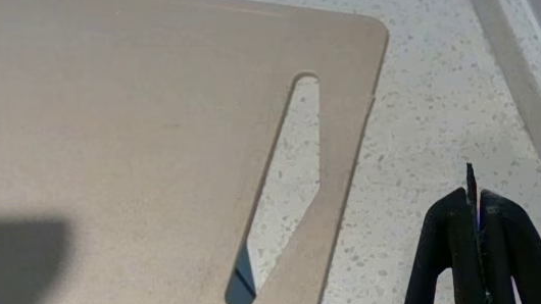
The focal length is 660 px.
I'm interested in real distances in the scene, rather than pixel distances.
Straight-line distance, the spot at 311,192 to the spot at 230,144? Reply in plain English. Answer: The segment joining the spot at 311,192 and the spot at 230,144 has a length of 6.3 cm.
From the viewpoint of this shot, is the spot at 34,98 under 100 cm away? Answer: Yes
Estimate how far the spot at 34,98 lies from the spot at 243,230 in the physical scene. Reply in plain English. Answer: Between the spot at 243,230 and the spot at 34,98, the distance is 17.4 cm.
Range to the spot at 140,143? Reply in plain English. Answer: From the viewpoint of this photo, the spot at 140,143 is 44.1 cm away.
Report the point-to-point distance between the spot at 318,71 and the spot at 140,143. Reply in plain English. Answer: Measured in 3D, the distance from the spot at 318,71 to the spot at 140,143 is 12.1 cm.
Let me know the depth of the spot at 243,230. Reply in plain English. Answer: The picture puts the spot at 243,230 at a depth of 39.4 cm.
